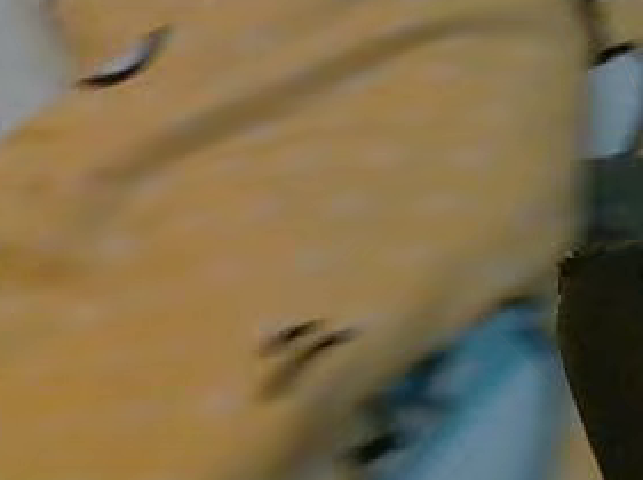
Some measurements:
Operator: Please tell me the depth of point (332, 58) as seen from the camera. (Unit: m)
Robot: Approximately 0.323 m
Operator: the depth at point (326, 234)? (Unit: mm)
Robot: Approximately 268 mm
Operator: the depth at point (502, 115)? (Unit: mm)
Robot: Approximately 309 mm
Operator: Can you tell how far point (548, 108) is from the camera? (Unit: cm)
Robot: Approximately 32.1 cm
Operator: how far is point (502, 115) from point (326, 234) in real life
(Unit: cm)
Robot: Approximately 7.9 cm
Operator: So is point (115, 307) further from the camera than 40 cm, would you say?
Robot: No
